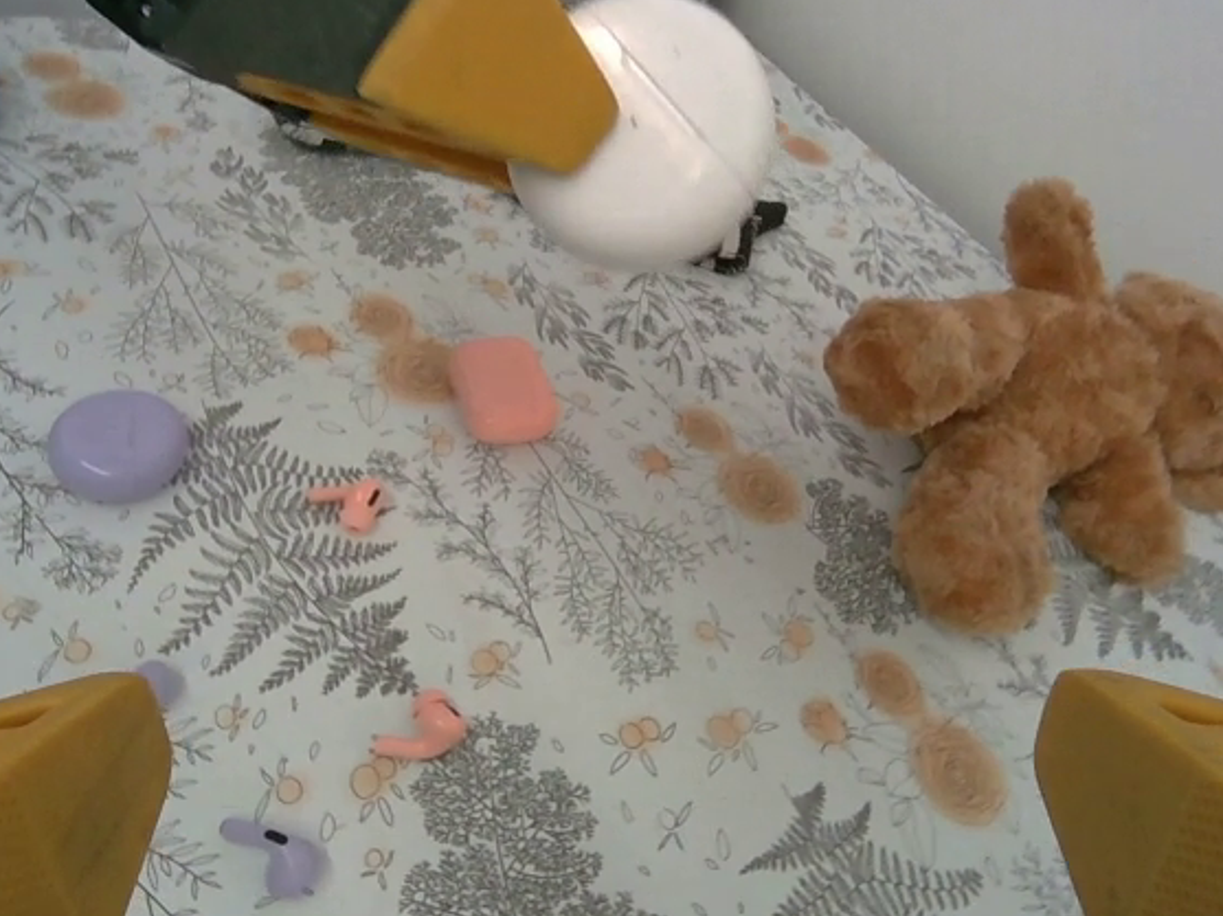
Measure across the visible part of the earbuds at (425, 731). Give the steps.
True size ~ 2.5 cm
Opposite edges: (397, 759), (452, 705)
Apparent size = sqrt((452 - 397)**2 + (759 - 705)**2) = 77 px
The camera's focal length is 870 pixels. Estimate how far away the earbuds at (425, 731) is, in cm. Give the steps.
Depth = focal length * true size / apparent size = 870 * 2.5 / 77 = 28.2 cm
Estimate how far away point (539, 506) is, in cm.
38.6
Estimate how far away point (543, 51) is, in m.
0.138
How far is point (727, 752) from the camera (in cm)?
32.8
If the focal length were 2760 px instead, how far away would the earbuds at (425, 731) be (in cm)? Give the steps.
Depth = focal length * true size / apparent size = 2760 * 2.5 / 77 = 89.6 cm
